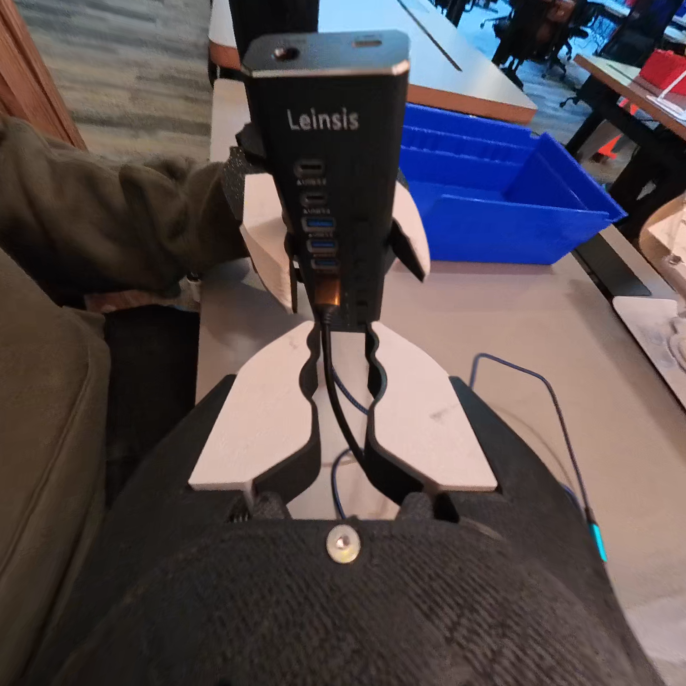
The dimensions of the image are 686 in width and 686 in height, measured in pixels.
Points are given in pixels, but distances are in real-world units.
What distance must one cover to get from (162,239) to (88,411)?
157 millimetres

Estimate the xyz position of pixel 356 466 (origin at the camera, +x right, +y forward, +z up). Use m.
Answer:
(0.012, 0.248, -0.106)

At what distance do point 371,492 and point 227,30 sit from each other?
83.0cm

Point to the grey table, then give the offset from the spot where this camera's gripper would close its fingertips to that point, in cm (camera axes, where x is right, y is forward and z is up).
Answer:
(520, 315), offset (24.0, 24.5, 2.9)

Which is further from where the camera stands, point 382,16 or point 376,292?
point 382,16

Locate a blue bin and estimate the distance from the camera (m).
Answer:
[501,207], 0.328 m

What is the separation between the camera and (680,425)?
0.349 meters

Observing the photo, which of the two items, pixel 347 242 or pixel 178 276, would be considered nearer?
pixel 347 242

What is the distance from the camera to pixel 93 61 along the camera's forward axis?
72.52 inches

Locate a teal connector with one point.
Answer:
(597,541)

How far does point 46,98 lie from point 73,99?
5.374 feet

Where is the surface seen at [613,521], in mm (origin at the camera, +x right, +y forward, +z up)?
(254, 270, -168)

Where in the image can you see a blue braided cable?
(553, 394)

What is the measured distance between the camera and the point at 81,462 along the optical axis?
0.603 feet

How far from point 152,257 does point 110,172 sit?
0.234 feet

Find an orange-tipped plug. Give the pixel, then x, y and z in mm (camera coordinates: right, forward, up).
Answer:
(326, 291), at (-9, 156, 28)

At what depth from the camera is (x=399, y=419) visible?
7.9 centimetres

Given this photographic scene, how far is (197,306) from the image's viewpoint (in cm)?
97.5

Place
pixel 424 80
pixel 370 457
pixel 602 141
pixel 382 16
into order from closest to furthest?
pixel 370 457
pixel 424 80
pixel 382 16
pixel 602 141

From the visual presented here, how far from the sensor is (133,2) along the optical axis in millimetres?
2442

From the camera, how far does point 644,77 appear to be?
1.592 m

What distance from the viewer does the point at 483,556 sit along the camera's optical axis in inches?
1.91
